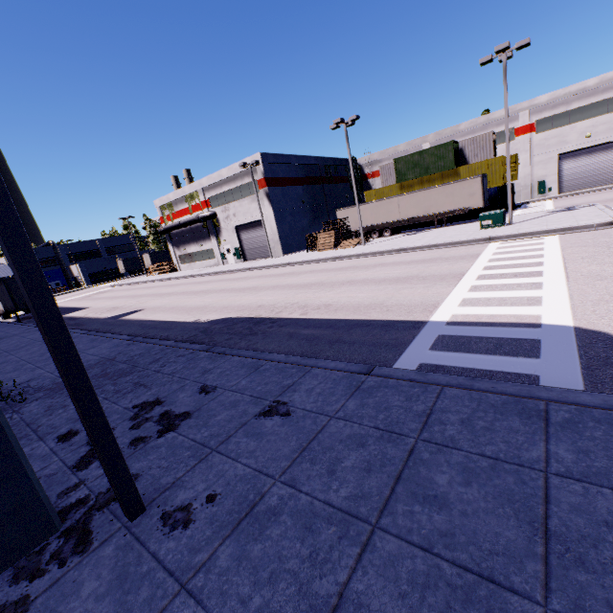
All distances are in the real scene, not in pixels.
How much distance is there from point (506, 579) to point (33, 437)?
302 inches

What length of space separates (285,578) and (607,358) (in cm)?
573

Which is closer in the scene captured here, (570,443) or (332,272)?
(570,443)

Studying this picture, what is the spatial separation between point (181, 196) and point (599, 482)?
4700cm

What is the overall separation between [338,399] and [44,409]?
22.8 feet

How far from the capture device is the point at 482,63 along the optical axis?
1833cm

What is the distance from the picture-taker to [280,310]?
1227 cm

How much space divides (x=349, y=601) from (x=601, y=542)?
1991 mm

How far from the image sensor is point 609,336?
218 inches

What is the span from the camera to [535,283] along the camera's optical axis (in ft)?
29.6

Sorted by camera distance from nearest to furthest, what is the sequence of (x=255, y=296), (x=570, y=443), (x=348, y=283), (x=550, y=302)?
(x=570, y=443)
(x=550, y=302)
(x=348, y=283)
(x=255, y=296)

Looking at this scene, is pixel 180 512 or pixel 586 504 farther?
pixel 180 512

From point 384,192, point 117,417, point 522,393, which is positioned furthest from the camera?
point 384,192

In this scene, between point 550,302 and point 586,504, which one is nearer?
point 586,504

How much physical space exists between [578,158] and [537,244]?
1245 inches

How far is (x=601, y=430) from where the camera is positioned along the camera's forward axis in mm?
3328

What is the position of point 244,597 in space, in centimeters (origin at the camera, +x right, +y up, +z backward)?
(-51, -238, -251)

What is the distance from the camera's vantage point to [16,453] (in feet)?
10.8

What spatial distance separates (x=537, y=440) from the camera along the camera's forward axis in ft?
11.1

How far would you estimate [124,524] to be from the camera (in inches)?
136

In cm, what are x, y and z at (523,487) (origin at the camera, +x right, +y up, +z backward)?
(206, -171, -291)

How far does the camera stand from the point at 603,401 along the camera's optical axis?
145 inches

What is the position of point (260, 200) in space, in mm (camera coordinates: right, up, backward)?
(-5205, 11859, -34344)
